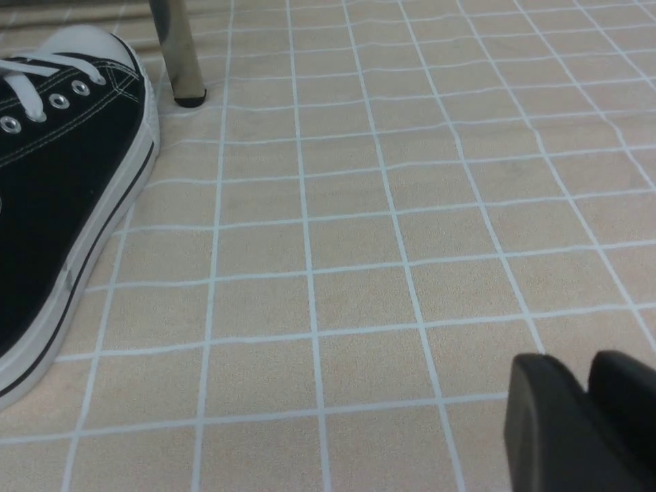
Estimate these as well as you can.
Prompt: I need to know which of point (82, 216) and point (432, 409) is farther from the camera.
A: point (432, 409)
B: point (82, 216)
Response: B

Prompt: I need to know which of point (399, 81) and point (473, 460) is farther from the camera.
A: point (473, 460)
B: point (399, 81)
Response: B

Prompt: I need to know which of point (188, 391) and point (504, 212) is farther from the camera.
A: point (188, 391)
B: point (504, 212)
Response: B

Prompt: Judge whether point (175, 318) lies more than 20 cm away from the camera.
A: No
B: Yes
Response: B

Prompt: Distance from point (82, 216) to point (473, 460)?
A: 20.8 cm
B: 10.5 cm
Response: A

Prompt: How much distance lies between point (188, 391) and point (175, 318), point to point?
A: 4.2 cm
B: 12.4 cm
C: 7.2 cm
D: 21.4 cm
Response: A

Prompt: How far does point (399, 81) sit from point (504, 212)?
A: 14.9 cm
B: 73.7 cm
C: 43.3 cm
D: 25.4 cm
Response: A

